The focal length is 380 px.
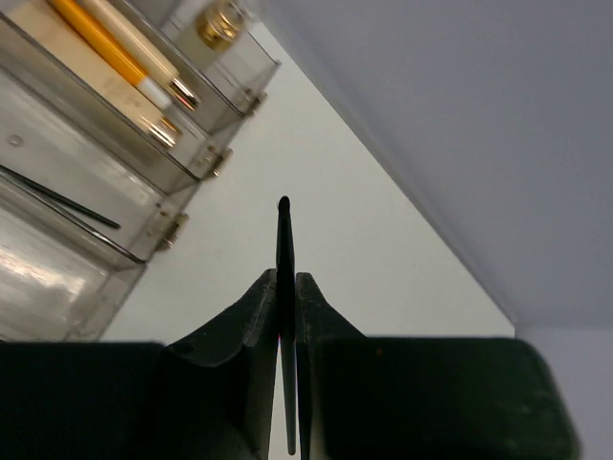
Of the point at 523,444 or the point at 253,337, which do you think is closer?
the point at 523,444

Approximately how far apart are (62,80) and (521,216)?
623 millimetres

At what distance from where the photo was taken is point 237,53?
345 mm

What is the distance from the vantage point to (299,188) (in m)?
0.460

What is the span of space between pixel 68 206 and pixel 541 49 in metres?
0.478

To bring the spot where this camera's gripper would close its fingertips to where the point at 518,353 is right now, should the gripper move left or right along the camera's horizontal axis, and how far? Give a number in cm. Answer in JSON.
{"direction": "right", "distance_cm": 2.5}

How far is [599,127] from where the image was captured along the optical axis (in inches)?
17.06

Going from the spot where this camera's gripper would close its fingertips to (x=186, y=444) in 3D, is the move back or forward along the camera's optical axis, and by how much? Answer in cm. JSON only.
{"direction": "back", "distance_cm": 9.9}

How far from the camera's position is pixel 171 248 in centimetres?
33.9

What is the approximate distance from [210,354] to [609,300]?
84.6 centimetres

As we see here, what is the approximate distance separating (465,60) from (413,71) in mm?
62

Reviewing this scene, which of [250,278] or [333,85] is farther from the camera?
[333,85]

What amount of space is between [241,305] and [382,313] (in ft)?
1.531

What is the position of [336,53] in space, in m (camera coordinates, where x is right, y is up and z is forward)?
(0.045, 0.239, 0.487)

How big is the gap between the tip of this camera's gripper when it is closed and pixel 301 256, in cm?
29.7

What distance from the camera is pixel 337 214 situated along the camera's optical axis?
0.503 meters

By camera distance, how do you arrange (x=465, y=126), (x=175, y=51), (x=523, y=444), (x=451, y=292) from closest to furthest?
1. (x=523, y=444)
2. (x=175, y=51)
3. (x=465, y=126)
4. (x=451, y=292)

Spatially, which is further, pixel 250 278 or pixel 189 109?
pixel 250 278

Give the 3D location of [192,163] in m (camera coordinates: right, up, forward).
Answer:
(-0.102, 0.067, 0.344)

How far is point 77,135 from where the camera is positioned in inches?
11.59

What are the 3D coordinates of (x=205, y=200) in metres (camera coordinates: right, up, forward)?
(-0.096, 0.035, 0.369)

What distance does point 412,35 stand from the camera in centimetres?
43.2

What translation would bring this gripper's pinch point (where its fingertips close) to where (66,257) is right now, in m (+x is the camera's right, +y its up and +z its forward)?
(-0.172, 0.001, 0.129)

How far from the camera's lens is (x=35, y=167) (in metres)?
0.273

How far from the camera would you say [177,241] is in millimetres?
343

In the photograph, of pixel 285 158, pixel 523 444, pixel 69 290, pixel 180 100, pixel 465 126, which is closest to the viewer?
pixel 523 444

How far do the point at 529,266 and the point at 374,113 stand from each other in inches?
16.54
